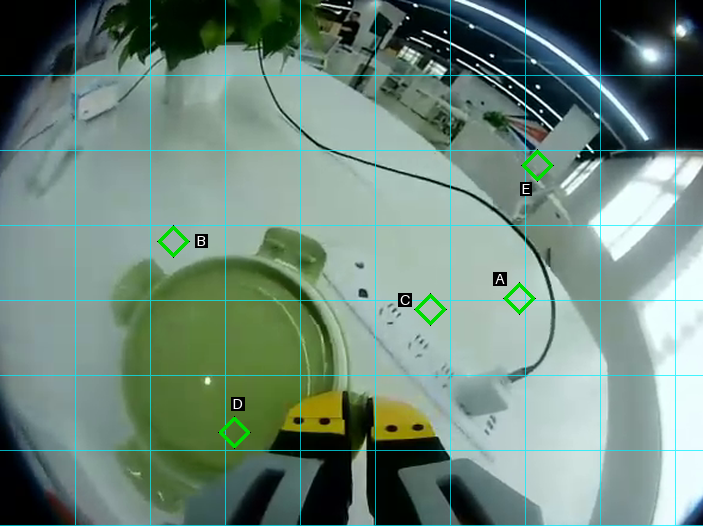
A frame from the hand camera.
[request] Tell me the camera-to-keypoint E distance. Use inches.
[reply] 129.9 inches.
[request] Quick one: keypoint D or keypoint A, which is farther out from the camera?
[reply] Keypoint A.
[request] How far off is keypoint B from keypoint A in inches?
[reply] 20.1 inches.
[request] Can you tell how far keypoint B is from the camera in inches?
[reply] 7.6 inches.
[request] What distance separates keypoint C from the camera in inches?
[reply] 10.6 inches.
